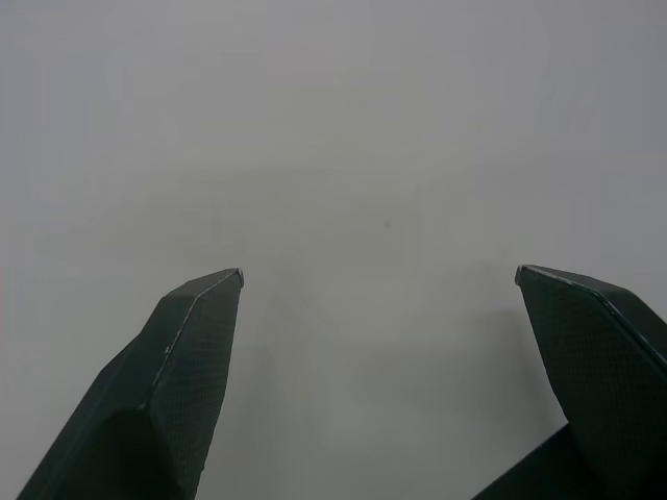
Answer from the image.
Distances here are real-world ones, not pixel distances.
distance between the spot at (175, 317) and the spot at (422, 360): 63 mm.
farther item, the spot at (422, 360) vs the spot at (189, 368): The spot at (422, 360).
farther-by the spot at (222, 318) vs the spot at (170, 335): 21 mm.
depth reading for the spot at (570, 332): 77 mm.
